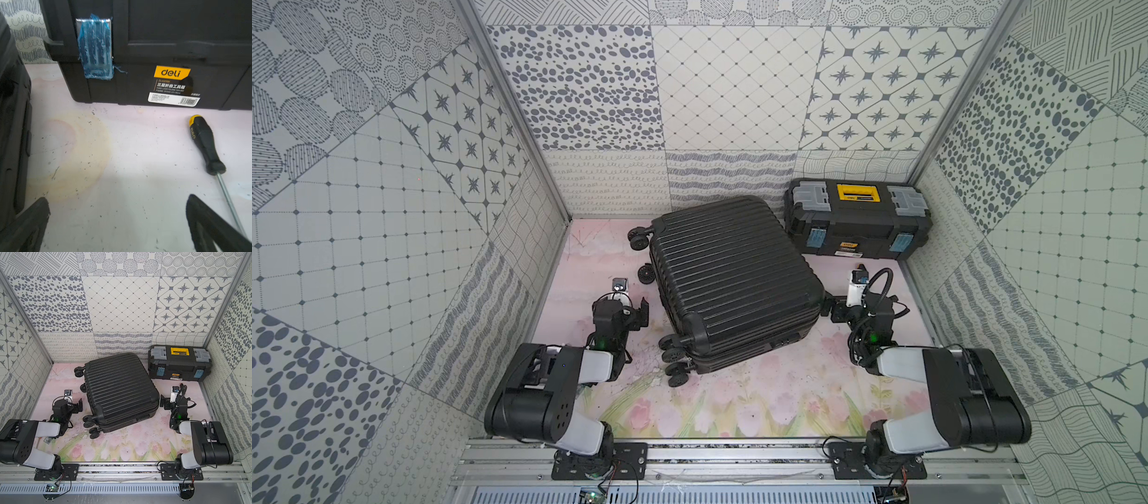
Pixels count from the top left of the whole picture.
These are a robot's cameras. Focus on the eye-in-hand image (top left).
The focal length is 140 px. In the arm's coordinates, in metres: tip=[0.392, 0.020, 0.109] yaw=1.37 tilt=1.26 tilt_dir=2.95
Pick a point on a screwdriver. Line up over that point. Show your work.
Screwdriver: pixel (203, 144)
Spot straight below the gripper: (117, 232)
Offset right in the image ≈ 0.120 m
Offset up in the image ≈ 0.091 m
Image right, in the arm's axes = (cos(yaw), sin(yaw)) = (cos(1.37), sin(1.37)) = (0.199, 0.980)
Image up, in the arm's axes = (-sin(yaw), cos(yaw)) = (-0.980, 0.199)
Move = offset right × image right + offset up × image up = 0.120 × (0.199, 0.980) + 0.091 × (-0.980, 0.199) = (-0.065, 0.136) m
New position = tip + move = (0.392, 0.020) + (-0.065, 0.136) = (0.327, 0.156) m
Distance to move = √((-0.065)² + 0.136²) = 0.151 m
Lined up before moving (within 0.02 m)? 0.151 ≥ 0.02, so no
